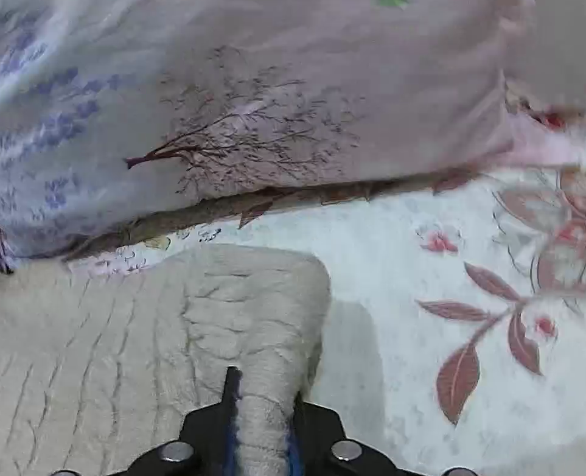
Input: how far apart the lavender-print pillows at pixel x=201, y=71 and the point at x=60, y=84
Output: approx 8.2 cm
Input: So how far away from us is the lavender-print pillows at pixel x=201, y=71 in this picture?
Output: That's 17.6 cm.
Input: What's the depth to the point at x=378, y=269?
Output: Estimated at 19.5 cm.
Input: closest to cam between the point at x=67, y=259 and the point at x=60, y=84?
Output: The point at x=60, y=84 is closer.
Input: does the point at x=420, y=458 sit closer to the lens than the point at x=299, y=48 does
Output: yes
